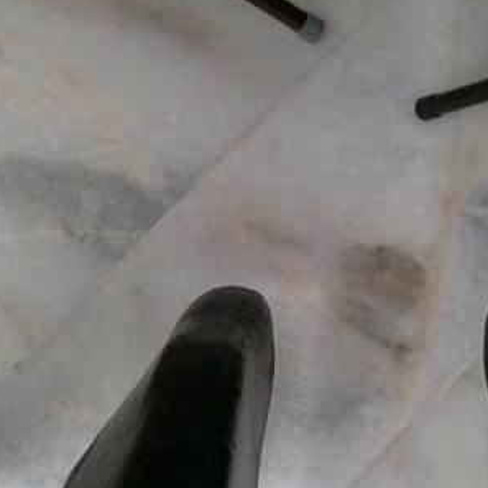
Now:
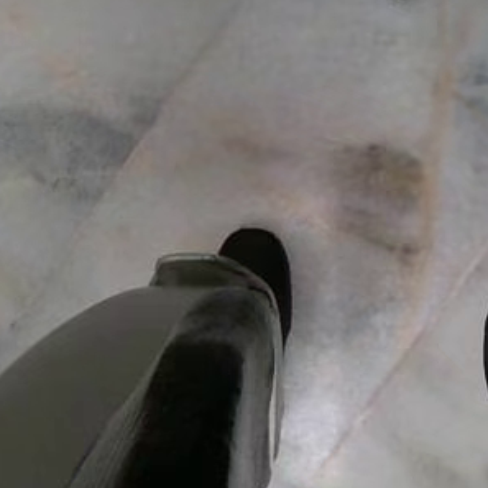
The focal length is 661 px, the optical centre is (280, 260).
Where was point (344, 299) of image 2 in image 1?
[336, 386]
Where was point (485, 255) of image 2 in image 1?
[473, 363]
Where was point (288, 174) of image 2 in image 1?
[300, 262]
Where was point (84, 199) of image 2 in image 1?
[107, 257]
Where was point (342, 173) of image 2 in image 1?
[350, 268]
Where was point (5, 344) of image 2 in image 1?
[5, 383]
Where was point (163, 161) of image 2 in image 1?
[186, 233]
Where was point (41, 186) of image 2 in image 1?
[69, 238]
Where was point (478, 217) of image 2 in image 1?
[471, 326]
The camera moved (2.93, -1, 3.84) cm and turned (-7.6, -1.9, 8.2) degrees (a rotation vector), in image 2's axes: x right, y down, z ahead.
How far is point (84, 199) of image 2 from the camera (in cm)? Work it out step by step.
Match in image 1: (107, 257)
Lens distortion: small
Without the rotation = (107, 257) rotated by (7.6, 1.9, -8.2) degrees = (124, 193)
Parallax in x = 124 − 84 = 40 px
Pixels from centre = 124 − 280 = -156 px
Depth = (focal length × move right − pixels from centre × move ahead) ÷ parallax = (661 × 2.93 − (-156) × 3.84) ÷ 40 = (1936.73 − (-599.04)) ÷ 40 = 2535.77 ÷ 40 = 63.4 cm
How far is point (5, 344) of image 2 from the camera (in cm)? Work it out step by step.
Match in image 1: (5, 383)
Lens distortion: small
Without the rotation = (5, 383) rotated by (7.6, 1.9, -8.2) degrees = (49, 328)
Parallax in x = 49 − 5 = 44 px
Pixels from centre = 49 − 280 = -231 px
Depth = (focal length × move right − pixels from centre × move ahead) ÷ parallax = (661 × 2.93 − (-231) × 3.84) ÷ 44 = (1936.73 − (-887.04)) ÷ 44 = 2823.77 ÷ 44 = 64.2 cm
